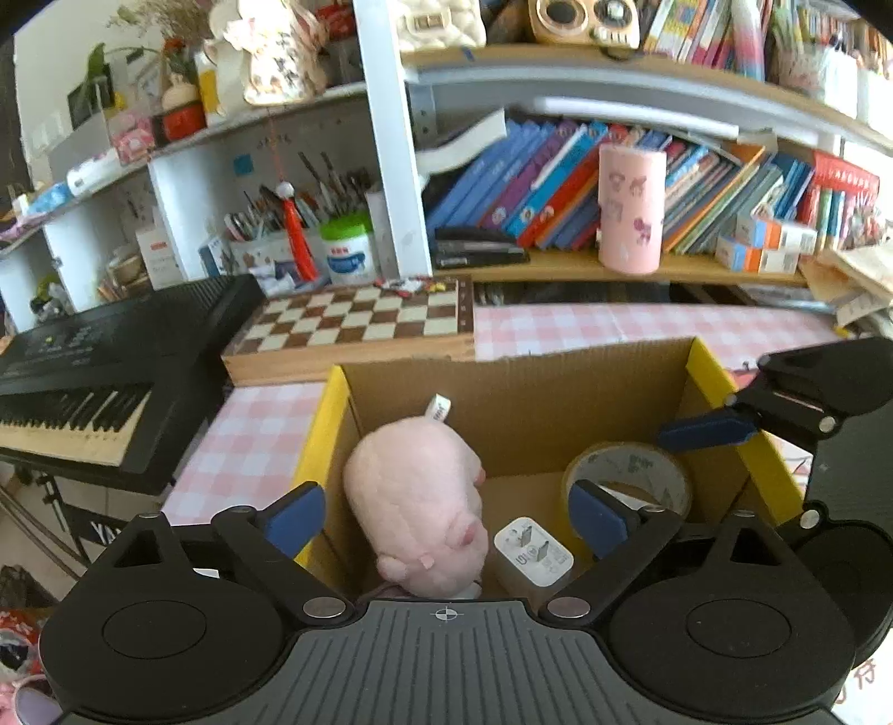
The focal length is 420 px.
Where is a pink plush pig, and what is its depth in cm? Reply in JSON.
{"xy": [416, 497], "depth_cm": 19.2}
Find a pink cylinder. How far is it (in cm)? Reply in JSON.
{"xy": [631, 212], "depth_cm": 43.4}
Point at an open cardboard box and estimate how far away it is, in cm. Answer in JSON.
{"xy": [519, 402], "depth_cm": 26.0}
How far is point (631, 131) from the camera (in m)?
0.444
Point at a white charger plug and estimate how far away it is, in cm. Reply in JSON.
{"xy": [533, 552], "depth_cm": 20.3}
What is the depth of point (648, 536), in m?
0.080
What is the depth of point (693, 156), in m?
0.437
